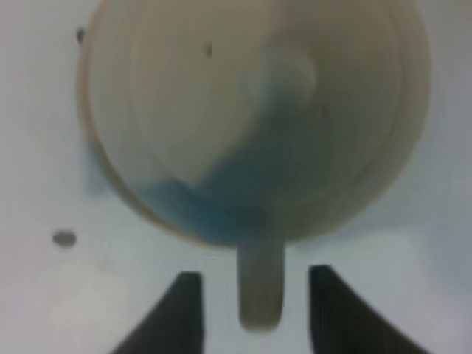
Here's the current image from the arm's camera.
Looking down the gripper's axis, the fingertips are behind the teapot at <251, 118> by 0.06 metres.
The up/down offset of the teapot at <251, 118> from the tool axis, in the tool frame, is 0.03 metres up.
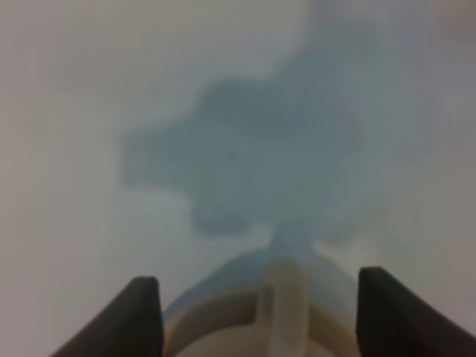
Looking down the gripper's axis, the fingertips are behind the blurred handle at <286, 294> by 0.07 metres.
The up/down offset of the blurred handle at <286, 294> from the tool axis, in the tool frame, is 0.05 metres down.
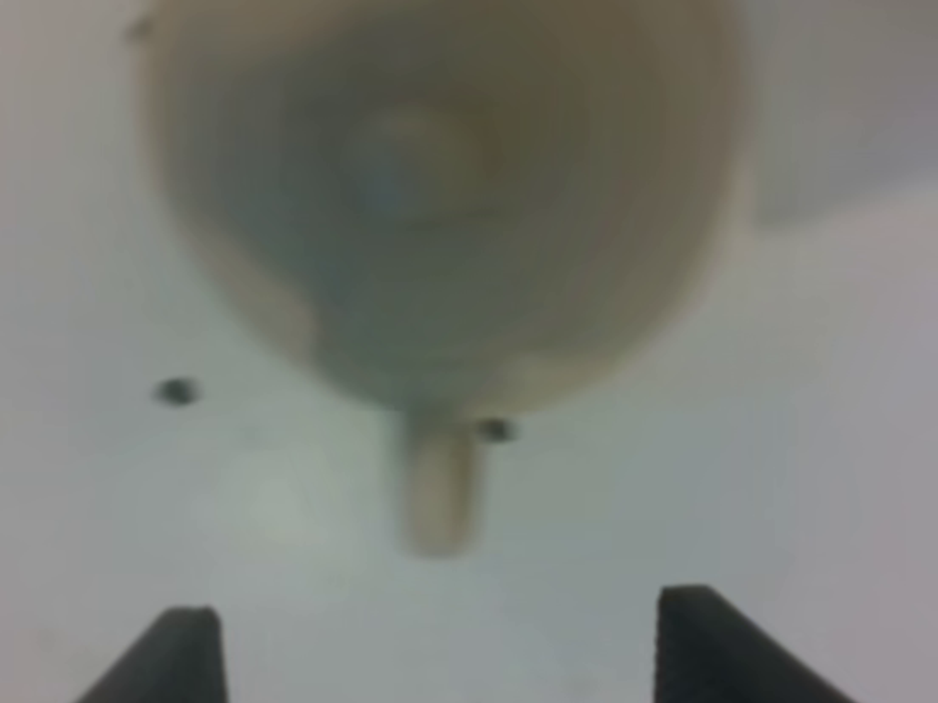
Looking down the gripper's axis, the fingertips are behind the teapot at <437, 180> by 0.11 metres.
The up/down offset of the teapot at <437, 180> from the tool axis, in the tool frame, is 0.03 metres up.
